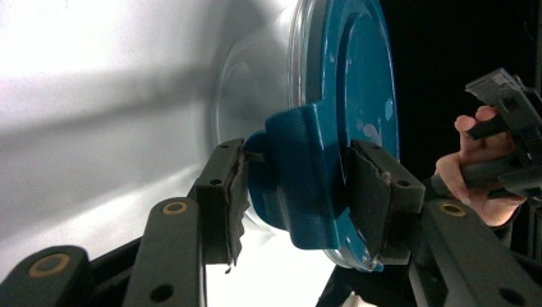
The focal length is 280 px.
How far away from the viewer does point (x=61, y=293) sit (inches)?
It's roughly 1.8 inches from the lens.

Say the depth of point (x=134, y=113). (in inches)
About 4.2 inches.

Does point (x=239, y=123) or point (x=91, y=142) sit farther from the camera?
Point (x=239, y=123) is the more distant one.

What distance separates point (x=399, y=192) from the camera (inches)?
Depth: 2.7 inches.

How far from the camera would you say point (x=441, y=237) is (inches)?
Its depth is about 2.2 inches.

What depth would a depth sensor at the camera report for point (x=270, y=257) (inches)?
I'd estimate 7.1 inches.

